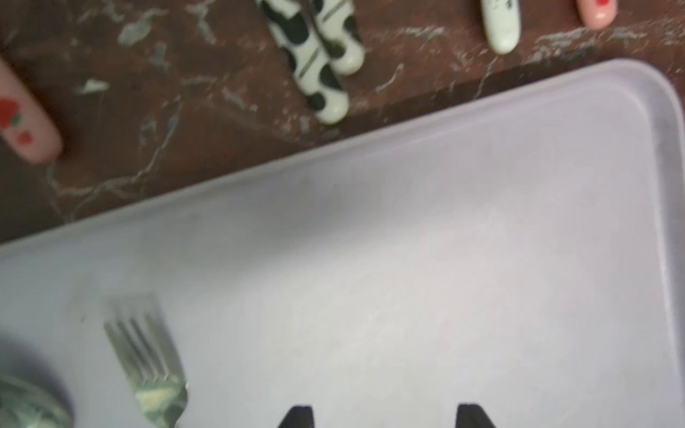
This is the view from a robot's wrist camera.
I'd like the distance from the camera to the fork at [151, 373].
Measured from the camera, the fork at [151, 373] is 0.179 metres away.

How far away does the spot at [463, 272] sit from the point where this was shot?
The camera's distance to the spot at [463, 272] comes out to 0.173 metres.

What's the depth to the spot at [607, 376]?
The spot at [607, 376] appears at a camera distance of 0.184 metres.

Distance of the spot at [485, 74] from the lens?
Looking through the camera, the spot at [485, 74] is about 0.161 metres away.

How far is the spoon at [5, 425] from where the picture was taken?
From where the picture was taken, the spoon at [5, 425] is about 0.165 metres away.

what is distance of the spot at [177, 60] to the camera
In this image, the depth of the spot at [177, 60] is roughly 0.160 metres.

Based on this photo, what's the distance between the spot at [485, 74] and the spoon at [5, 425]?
Between the spot at [485, 74] and the spoon at [5, 425], the distance is 0.245 metres.

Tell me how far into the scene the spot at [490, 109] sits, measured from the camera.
The camera sees the spot at [490, 109] at a depth of 0.158 metres.

